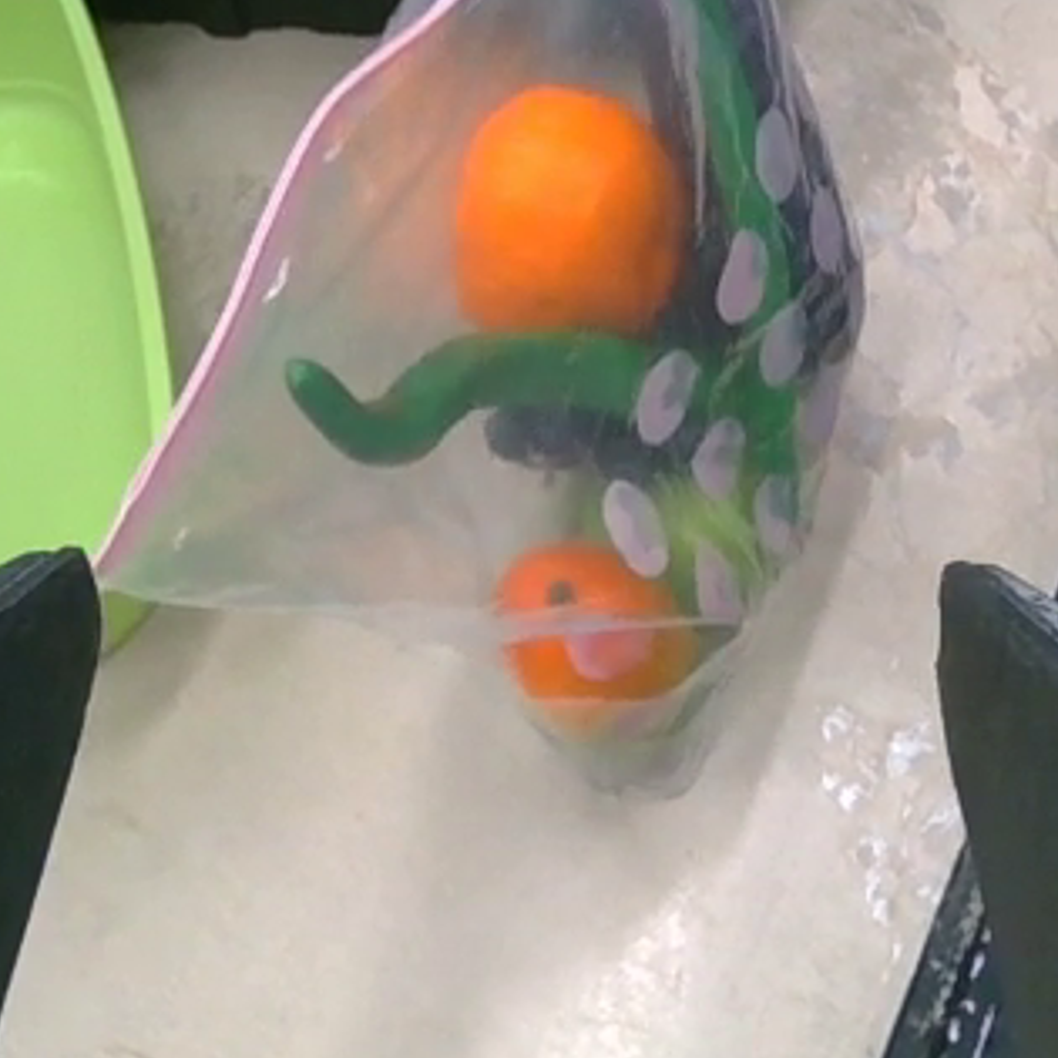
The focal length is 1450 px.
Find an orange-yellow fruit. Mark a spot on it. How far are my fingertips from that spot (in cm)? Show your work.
Where the fingertips would meet: at (510, 586), depth ≈ 14.8 cm
Orange-yellow fruit: at (569, 186), depth ≈ 31.8 cm
Forward = object depth - fingertip depth = 31.8 - 14.8 = 17.0 cm
Right of the fingertips ≈ 0.4 cm
Down from the fingertips ≈ -5.9 cm
Straight-line distance = sqrt(forward^2 + right^2 + down^2) = sqrt(17.0^2 + 0.4^2 + (-5.9)^2) = 18.0 cm
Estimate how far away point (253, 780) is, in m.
0.507
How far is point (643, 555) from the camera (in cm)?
38.3
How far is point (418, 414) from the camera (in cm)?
30.0
